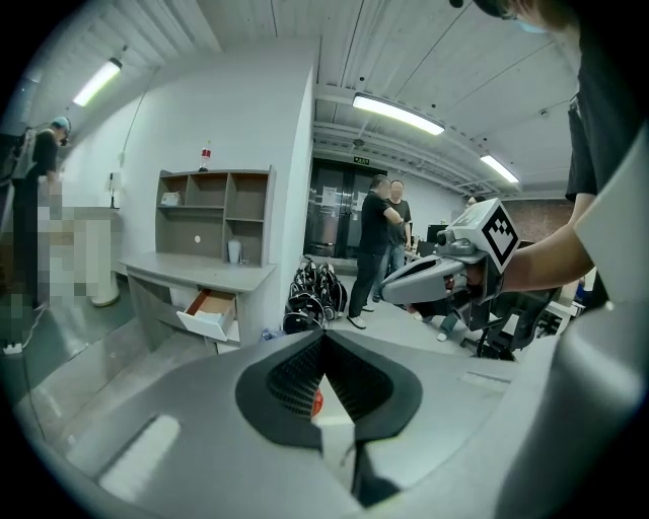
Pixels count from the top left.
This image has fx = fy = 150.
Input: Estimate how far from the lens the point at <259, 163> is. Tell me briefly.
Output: The point at <259, 163> sits about 0.87 metres away.
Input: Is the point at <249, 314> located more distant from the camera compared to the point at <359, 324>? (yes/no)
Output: no
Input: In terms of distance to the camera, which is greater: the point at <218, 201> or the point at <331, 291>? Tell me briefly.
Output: The point at <331, 291> sits farther back.
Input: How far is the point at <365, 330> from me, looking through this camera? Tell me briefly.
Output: I'd say 1.52 metres.
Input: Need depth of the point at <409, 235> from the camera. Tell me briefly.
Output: The depth is 2.11 metres.
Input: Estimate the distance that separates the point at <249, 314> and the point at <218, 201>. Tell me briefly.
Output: That's roughly 0.78 metres.
